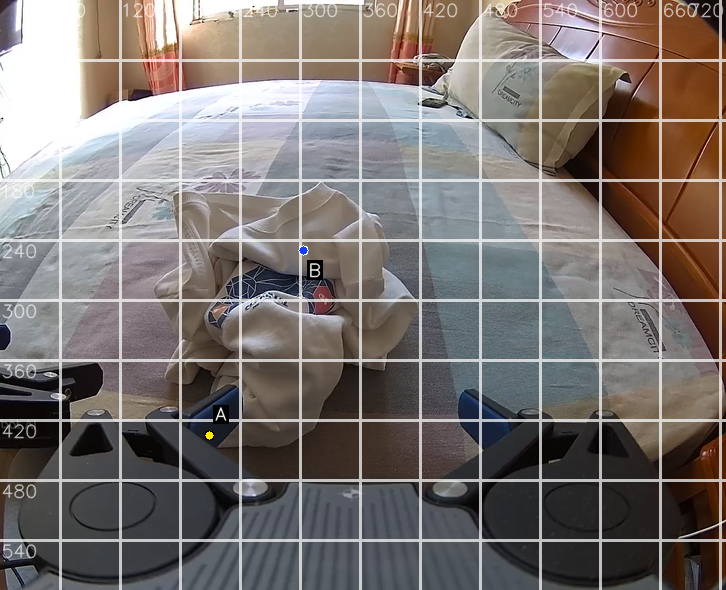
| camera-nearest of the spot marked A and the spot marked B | The spot marked A. |
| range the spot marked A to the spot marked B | 182 mm. |
